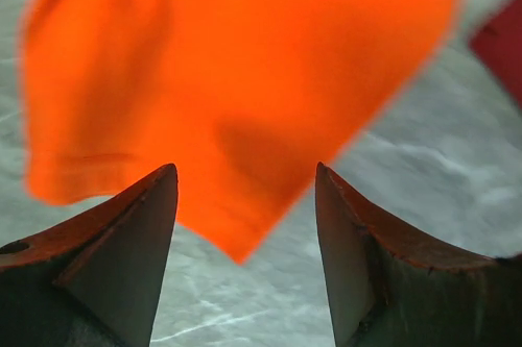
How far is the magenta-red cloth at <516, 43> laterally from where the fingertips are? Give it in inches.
The side offset from the fingertips to the magenta-red cloth at <516, 43> works out to 3.8 in to the right.
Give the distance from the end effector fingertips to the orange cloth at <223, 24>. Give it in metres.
The gap from the gripper tips to the orange cloth at <223, 24> is around 0.057 m.
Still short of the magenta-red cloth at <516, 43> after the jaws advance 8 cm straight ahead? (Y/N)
N
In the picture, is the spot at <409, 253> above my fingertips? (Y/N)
N.
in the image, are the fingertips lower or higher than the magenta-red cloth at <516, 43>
In the image, the fingertips appear lower than the magenta-red cloth at <516, 43>.
